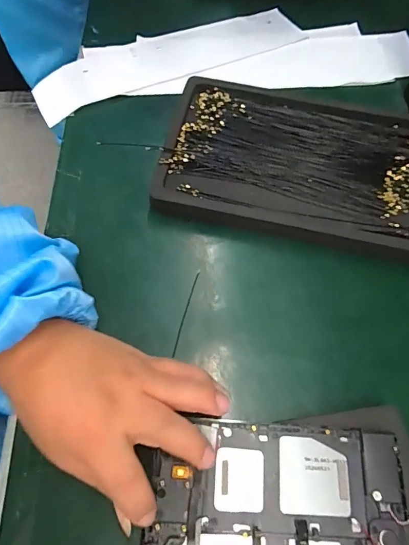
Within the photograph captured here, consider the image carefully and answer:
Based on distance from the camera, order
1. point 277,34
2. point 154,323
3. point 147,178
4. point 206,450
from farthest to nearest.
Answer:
point 277,34 > point 147,178 > point 154,323 > point 206,450

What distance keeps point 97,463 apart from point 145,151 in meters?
0.253

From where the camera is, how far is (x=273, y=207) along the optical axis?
331 millimetres

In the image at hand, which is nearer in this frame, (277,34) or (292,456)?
(292,456)

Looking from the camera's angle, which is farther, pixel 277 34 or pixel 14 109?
pixel 14 109

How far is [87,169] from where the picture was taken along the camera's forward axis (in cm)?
35.5

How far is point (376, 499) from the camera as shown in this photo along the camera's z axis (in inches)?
8.70

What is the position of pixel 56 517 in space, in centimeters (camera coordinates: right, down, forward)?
(-9.2, 15.3, 24.3)

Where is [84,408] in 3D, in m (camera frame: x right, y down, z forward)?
(-0.064, 0.073, 0.207)

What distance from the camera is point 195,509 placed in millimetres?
219

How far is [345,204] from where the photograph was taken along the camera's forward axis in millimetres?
332

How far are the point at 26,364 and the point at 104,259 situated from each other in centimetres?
12.9

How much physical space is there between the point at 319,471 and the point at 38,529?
17.6 cm

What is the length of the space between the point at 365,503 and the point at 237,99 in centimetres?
34.8

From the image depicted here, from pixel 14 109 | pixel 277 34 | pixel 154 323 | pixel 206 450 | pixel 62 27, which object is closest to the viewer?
pixel 206 450

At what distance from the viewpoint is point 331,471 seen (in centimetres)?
23.0

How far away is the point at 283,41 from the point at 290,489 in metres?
0.444

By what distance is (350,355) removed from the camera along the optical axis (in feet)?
0.944

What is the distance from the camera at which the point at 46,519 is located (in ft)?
0.792

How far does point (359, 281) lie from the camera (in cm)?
30.5

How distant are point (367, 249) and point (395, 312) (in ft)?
0.179

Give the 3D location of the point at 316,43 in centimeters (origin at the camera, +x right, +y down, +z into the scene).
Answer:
(12.7, -26.1, 43.7)

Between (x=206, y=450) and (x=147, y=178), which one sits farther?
(x=147, y=178)
